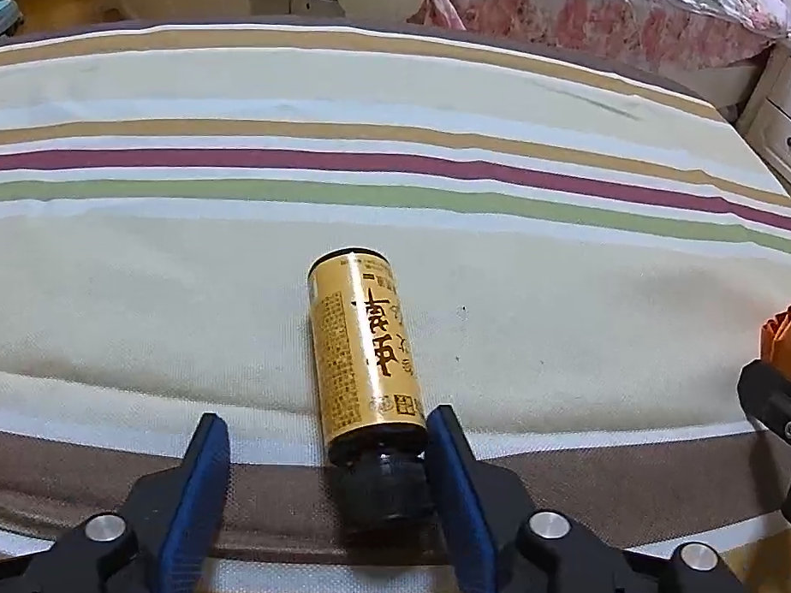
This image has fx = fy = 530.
A grasp on the yellow-labelled dark bottle seen at <363, 361> requires a jaw opening of about 2.3 centimetres.
